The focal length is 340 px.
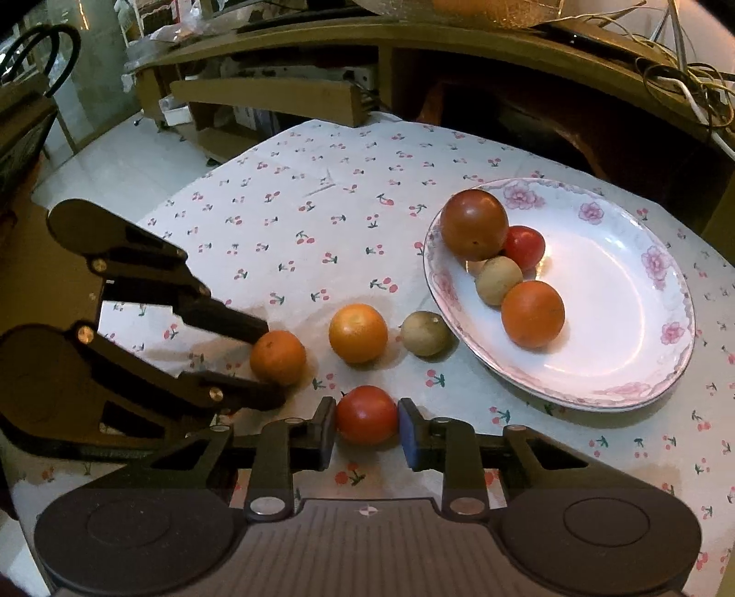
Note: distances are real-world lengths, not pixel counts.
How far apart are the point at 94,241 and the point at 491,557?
185 mm

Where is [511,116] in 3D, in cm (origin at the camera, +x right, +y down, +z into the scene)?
(18.2, -26.5, 35.1)

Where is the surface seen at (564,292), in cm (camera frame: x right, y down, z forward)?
(12.7, -2.1, 19.6)

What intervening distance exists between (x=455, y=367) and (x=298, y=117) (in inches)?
26.88

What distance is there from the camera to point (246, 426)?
0.578ft

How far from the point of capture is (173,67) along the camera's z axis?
82.7 centimetres

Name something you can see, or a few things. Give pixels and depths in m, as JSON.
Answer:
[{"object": "small red fruit", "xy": [366, 415], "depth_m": 0.134}]

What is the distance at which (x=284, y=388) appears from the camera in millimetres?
185

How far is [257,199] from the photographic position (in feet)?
0.98

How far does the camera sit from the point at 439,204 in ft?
0.88

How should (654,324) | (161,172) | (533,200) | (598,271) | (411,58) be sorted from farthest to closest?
1. (161,172)
2. (411,58)
3. (533,200)
4. (598,271)
5. (654,324)

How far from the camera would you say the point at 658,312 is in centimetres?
16.5

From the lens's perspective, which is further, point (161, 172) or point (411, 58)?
point (161, 172)

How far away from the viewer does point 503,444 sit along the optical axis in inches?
3.30

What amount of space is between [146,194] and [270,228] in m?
0.98

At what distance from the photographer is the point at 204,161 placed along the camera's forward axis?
939mm

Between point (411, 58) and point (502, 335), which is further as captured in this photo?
point (411, 58)

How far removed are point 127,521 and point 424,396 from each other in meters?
0.15
